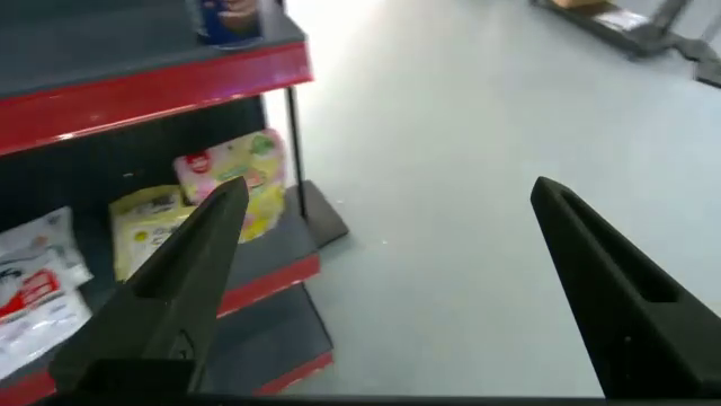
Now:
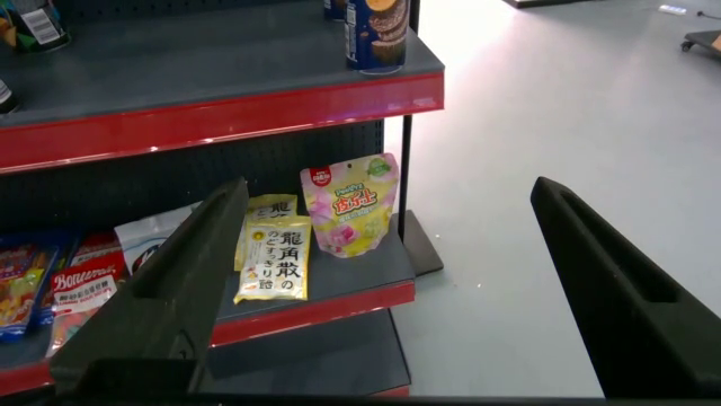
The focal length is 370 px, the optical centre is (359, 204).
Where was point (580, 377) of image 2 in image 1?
[477, 303]
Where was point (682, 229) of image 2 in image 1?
[540, 162]
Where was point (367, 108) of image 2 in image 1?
[230, 87]
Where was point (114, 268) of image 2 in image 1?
out of view
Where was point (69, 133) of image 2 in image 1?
out of view
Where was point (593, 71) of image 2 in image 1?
[459, 26]
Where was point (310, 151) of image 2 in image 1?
[185, 135]
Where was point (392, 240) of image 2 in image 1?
[290, 216]
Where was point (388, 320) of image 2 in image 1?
[302, 293]
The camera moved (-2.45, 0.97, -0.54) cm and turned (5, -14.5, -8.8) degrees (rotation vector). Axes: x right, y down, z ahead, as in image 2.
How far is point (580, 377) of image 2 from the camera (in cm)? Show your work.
In image 1: (477, 303)
Lens distortion: small
Corrected for the turn = (477, 303) rotated by (-5, 14.5, 8.8) degrees = (575, 381)
Parallax in x = 575 - 580 = -5 px, too small to triangulate
Estimated depth ~ 111.6 cm
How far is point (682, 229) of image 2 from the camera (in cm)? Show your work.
In image 1: (540, 162)
Lens distortion: small
Corrected for the turn = (540, 162) rotated by (-5, 14.5, 8.8) degrees = (677, 231)
Parallax in x = 677 - 682 = -5 px, too small to triangulate
Estimated depth ~ 150.6 cm
